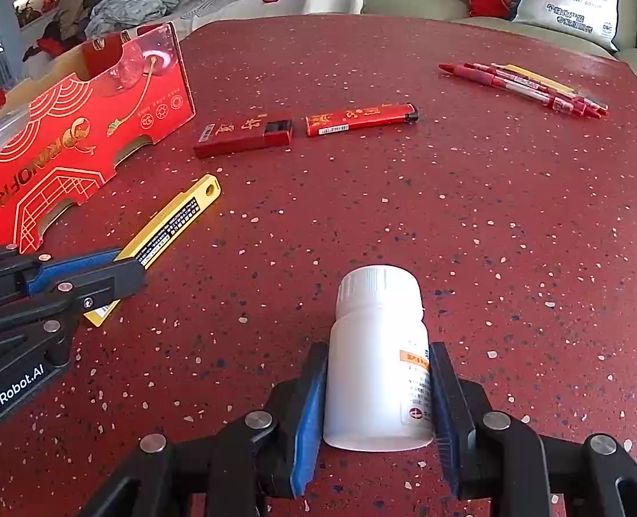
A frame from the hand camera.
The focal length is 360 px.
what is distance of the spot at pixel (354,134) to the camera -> ~9.0 in
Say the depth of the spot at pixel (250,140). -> ~8.8 in
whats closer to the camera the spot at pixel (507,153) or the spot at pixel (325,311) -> the spot at pixel (325,311)
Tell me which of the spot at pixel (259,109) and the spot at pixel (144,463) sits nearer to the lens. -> the spot at pixel (144,463)
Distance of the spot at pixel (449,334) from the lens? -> ~5.1 in
